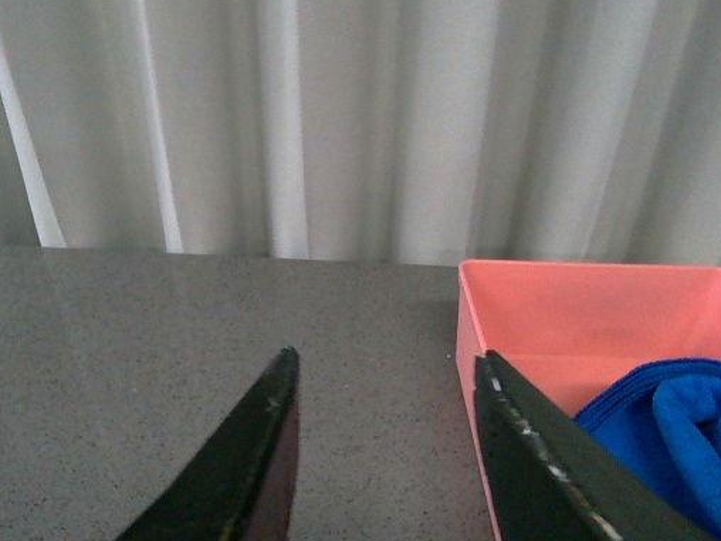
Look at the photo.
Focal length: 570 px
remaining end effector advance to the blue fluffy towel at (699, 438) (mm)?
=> 183 millimeters
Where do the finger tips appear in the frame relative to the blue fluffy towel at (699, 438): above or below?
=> Above
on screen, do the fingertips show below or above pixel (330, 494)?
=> Above
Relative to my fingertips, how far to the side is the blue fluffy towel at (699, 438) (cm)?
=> Right 23.9 centimeters
